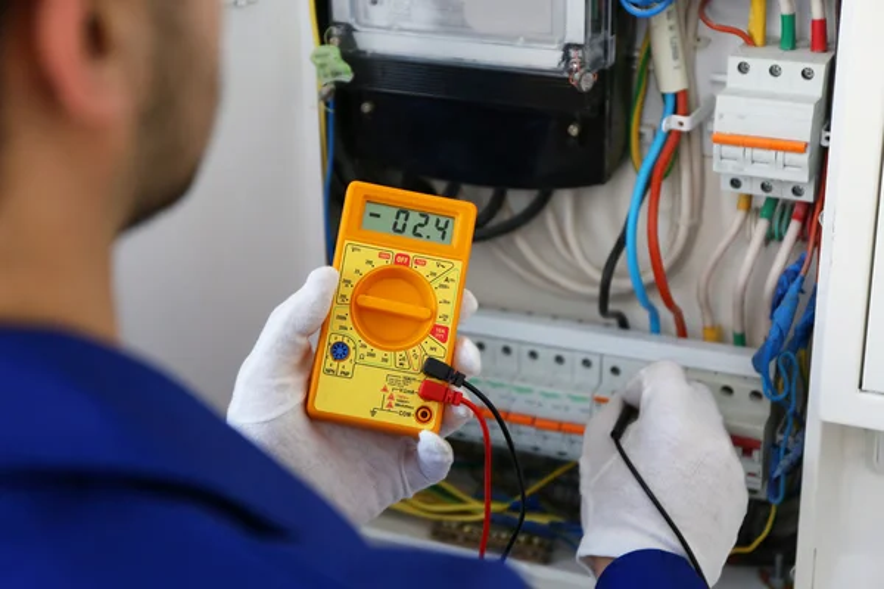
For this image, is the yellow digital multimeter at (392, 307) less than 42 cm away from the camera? nope
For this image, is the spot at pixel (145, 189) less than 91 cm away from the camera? yep
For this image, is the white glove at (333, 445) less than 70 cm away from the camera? nope
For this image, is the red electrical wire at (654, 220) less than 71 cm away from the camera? nope
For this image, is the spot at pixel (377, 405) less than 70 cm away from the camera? nope
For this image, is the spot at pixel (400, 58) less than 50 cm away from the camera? nope
